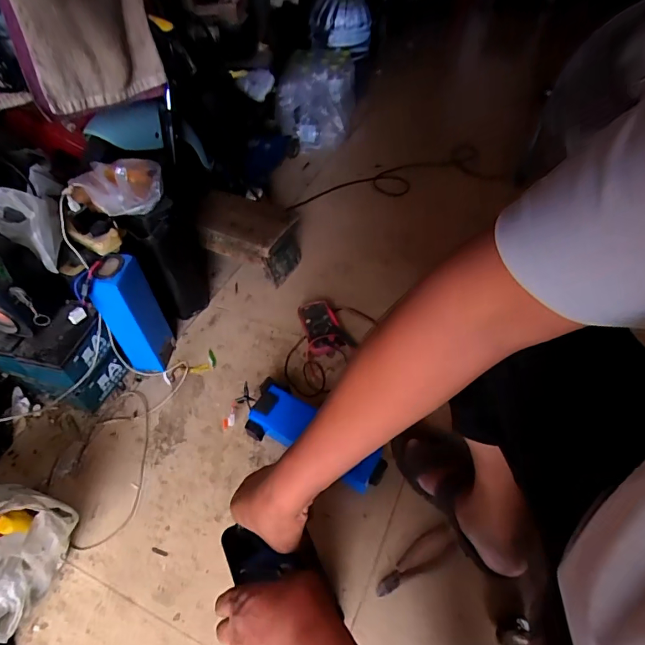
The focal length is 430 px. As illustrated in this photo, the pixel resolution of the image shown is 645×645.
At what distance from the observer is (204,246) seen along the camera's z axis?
115.1 cm

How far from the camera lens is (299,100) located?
1643 mm

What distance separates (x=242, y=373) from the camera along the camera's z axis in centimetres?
98.1

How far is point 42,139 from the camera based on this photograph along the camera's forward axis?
3.831 feet

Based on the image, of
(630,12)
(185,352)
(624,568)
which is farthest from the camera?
(630,12)

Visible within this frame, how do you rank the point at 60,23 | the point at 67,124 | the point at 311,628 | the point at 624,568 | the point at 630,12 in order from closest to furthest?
the point at 624,568 → the point at 311,628 → the point at 60,23 → the point at 67,124 → the point at 630,12

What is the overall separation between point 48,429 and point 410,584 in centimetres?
78.1

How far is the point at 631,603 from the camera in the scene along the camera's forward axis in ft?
0.602

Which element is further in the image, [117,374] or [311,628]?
[117,374]

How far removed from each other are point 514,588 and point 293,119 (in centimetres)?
164.8

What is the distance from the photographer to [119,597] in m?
0.705

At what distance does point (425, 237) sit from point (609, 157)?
1423 millimetres

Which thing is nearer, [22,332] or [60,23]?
[60,23]

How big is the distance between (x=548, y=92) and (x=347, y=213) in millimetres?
688

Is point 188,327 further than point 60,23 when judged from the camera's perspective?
Yes

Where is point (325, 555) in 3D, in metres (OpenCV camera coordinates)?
(0.005, 0.395, 0.729)

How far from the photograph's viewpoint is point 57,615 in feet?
2.264

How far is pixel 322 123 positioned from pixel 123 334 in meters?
1.233

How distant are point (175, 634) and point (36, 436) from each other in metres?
0.503

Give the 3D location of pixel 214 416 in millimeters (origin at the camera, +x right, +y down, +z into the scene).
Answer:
(-225, 197, 899)

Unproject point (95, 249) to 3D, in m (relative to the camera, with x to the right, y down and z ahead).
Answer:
(-0.454, -0.145, 0.870)

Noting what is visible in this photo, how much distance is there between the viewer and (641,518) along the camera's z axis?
0.188 m

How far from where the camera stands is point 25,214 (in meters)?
0.790
